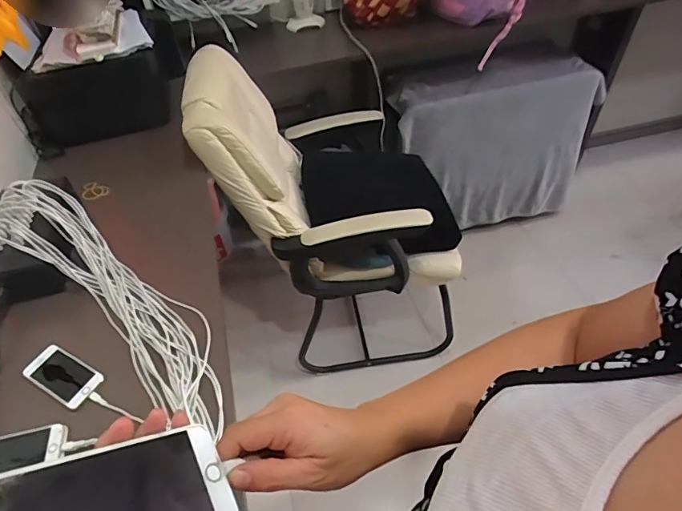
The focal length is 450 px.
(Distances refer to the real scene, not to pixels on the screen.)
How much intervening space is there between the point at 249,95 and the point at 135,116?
0.293 m

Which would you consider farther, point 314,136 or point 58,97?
point 314,136

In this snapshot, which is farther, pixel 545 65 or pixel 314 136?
pixel 545 65

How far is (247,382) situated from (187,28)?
108.9 centimetres

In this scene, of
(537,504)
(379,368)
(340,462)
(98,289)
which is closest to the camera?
(537,504)

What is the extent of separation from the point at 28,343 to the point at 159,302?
26.2 centimetres

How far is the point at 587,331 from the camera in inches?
14.50

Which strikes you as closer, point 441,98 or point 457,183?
point 441,98

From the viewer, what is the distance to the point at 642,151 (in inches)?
90.47

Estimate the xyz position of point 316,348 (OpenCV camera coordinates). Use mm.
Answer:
(-84, 312, 1494)

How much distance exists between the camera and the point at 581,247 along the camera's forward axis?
73.05 inches

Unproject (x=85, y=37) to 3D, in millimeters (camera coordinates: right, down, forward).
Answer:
(-549, -468, 921)

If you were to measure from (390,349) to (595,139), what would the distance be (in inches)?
58.86

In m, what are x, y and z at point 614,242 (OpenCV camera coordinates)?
(1.068, -0.052, 1.853)

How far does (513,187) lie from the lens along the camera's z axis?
69.91 inches

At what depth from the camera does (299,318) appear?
5.397 feet

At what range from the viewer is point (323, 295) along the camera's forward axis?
1.265m

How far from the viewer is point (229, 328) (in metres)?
1.660

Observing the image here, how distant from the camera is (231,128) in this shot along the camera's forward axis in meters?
0.918

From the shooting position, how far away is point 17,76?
956 millimetres

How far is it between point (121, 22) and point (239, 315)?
105.8cm

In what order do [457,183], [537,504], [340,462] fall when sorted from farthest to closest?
[457,183]
[340,462]
[537,504]

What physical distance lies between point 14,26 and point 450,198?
145.9 centimetres
